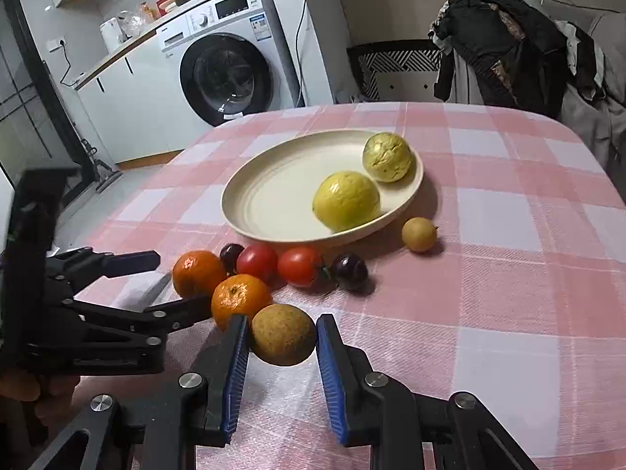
width across the yellow-green fruit @ (346, 201) (centimetres): 5.0
greater camera distance (the cream plate @ (268, 197), the washing machine @ (225, 49)): washing machine
the tomato @ (301, 262) depth estimate (centimetres): 19.7
camera range to the yellow-green fruit @ (346, 201) (centimetres): 20.2
